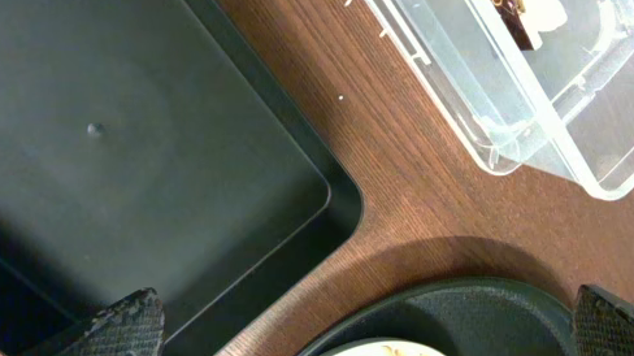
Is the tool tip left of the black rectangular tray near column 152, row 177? No.
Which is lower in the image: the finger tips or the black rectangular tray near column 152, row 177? The finger tips.
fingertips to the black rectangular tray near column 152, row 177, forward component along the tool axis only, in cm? About 14.7cm.
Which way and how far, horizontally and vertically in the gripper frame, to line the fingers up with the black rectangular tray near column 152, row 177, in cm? Left: 12.9cm, down: 4.5cm.
